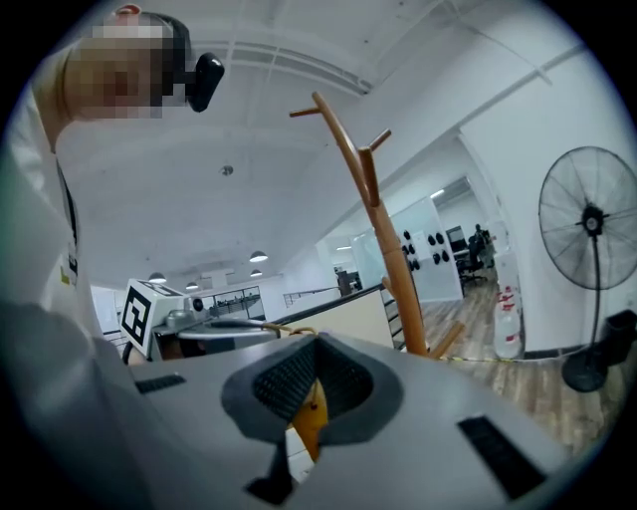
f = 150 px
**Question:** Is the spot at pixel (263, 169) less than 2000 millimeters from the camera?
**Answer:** no

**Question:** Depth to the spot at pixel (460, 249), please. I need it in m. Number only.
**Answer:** 4.843

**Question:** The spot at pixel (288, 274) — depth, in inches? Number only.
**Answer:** 247.5

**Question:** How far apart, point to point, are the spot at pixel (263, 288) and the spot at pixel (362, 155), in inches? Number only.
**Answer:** 255.7

